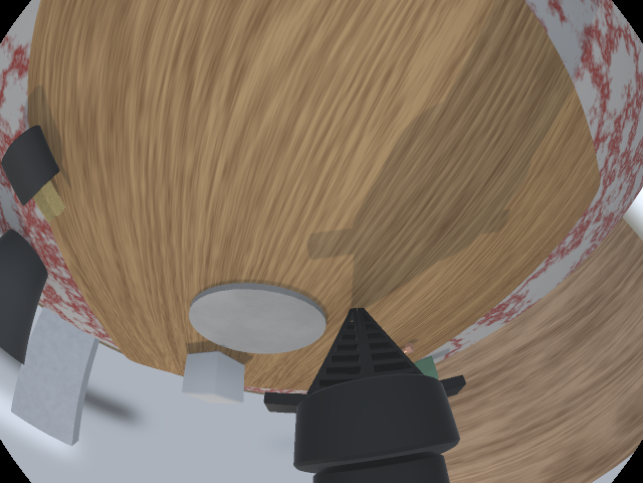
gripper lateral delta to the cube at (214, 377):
Left 0.108 m
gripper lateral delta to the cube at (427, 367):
Right 0.118 m
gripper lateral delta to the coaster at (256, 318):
Left 0.060 m
